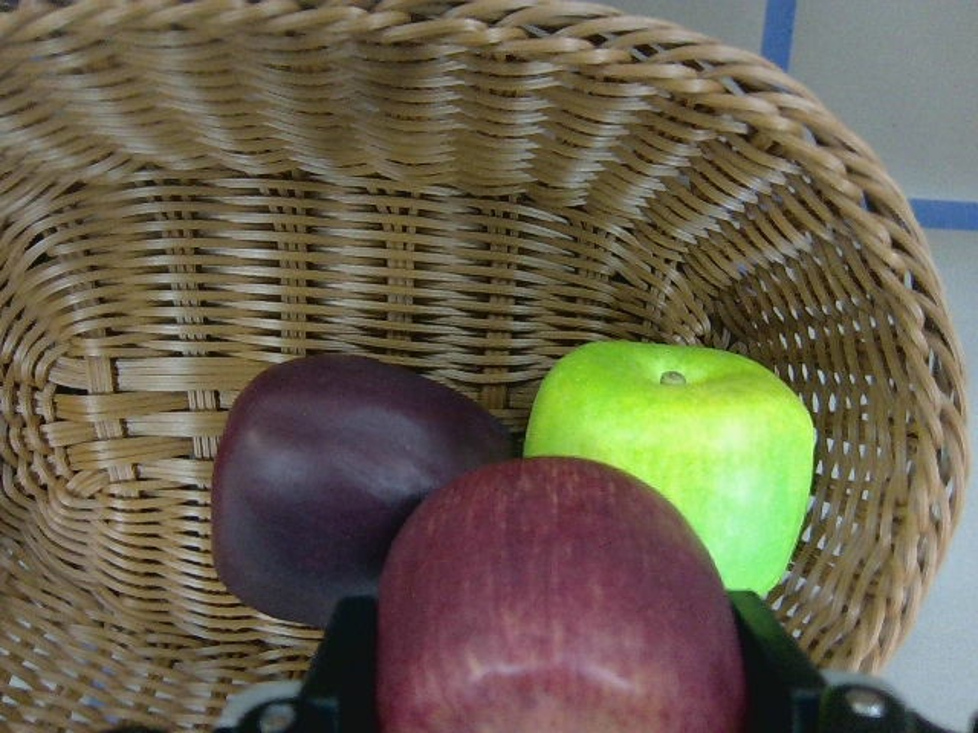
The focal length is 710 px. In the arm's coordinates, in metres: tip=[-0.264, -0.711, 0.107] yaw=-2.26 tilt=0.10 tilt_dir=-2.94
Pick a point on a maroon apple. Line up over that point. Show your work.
Maroon apple: pixel (552, 602)
Where the gripper would land: (505, 482)
Gap right in the image ≈ -0.003 m
Gap up in the image ≈ 0.023 m (measured parallel to the ground, though from here the point appears below the landing spot)
Image right, in the arm's axes = (cos(yaw), sin(yaw)) = (cos(-2.26), sin(-2.26)) = (-0.636, -0.772)
Image up, in the arm's axes = (-sin(yaw), cos(yaw)) = (0.772, -0.636)
Move = gap right × image right + gap up × image up = -0.003 × (-0.636, -0.772) + 0.023 × (0.772, -0.636) = (0.020, -0.012) m
New position = tip + move = (-0.264, -0.711) + (0.020, -0.012) = (-0.244, -0.723) m
Distance to move = √(0.020² + (-0.012)²) = 0.023 m
Lined up before the move (within 0.02 m)? 0.023 ≥ 0.02, so no
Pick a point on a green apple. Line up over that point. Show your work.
Green apple: pixel (697, 420)
Where the gripper would land: (505, 482)
Gap right in the image ≈ 0.043 m
Gap up in the image ≈ 0.039 m
Image right, in the arm's axes = (cos(yaw), sin(yaw)) = (cos(-2.26), sin(-2.26)) = (-0.636, -0.772)
Image up, in the arm's axes = (-sin(yaw), cos(yaw)) = (0.772, -0.636)
Move = gap right × image right + gap up × image up = 0.043 × (-0.636, -0.772) + 0.039 × (0.772, -0.636) = (0.003, -0.058) m
New position = tip + move = (-0.264, -0.711) + (0.003, -0.058) = (-0.261, -0.769) m
Distance to move = √(0.003² + (-0.058)²) = 0.058 m
Lined up before the move (within 0.02 m)? 0.058 ≥ 0.02, so no
